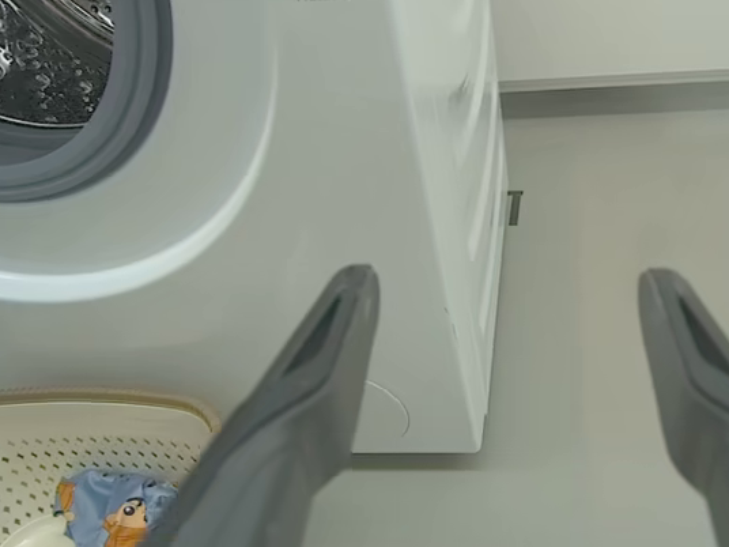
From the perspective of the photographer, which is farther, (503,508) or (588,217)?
(588,217)

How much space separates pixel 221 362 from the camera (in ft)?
1.727

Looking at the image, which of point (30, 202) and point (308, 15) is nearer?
point (308, 15)

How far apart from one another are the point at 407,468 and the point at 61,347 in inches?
11.30

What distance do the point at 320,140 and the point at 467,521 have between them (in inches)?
13.14

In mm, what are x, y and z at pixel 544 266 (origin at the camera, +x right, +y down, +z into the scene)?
(205, -8, 752)

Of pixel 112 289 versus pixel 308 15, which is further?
pixel 112 289

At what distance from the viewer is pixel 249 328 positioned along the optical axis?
49.4 centimetres

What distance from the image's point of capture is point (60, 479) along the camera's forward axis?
23.53 inches

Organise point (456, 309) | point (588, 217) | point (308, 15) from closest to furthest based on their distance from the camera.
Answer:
1. point (308, 15)
2. point (456, 309)
3. point (588, 217)

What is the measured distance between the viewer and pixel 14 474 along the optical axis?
1.987ft

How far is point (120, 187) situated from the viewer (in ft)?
1.490

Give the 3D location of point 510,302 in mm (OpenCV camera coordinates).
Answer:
(157, 32, 719)

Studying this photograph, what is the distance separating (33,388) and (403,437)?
0.283 metres

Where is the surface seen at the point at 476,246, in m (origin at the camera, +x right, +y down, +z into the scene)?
(0.095, -0.022, 0.568)

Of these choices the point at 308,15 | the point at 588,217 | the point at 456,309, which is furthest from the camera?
the point at 588,217

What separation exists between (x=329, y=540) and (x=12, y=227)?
1.074 feet

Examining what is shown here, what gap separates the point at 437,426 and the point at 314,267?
180mm

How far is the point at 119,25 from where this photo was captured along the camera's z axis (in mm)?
372

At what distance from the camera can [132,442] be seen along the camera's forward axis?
56.1 cm

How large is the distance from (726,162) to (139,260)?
73.4 cm

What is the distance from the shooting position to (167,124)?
0.414 meters

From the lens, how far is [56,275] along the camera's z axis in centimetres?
51.6
